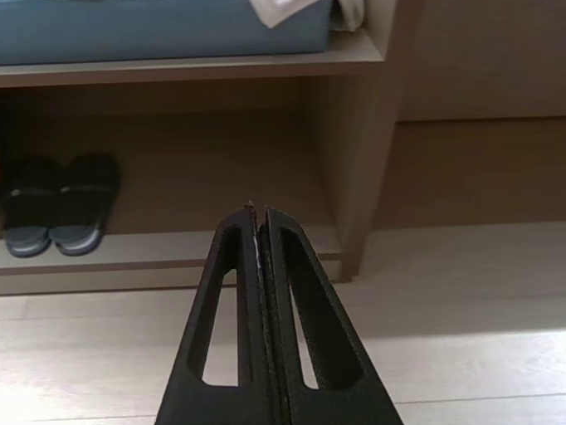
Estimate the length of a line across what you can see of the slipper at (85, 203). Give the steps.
Physical size ≈ 10.2 cm
Edge pixels: (58, 198), (110, 209)
Size in the image = √((110 - 58)² + (209 - 198)²) = 53 px
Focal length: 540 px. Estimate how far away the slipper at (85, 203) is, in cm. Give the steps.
Depth = focal length × physical size / size in the image = 540 × 10.2 / 53 = 103.9 cm
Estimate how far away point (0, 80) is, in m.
0.69
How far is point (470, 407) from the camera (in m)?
0.81
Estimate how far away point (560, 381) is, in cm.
84.0
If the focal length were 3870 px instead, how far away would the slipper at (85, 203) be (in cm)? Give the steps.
Depth = focal length × physical size / size in the image = 3870 × 10.2 / 53 = 744.8 cm
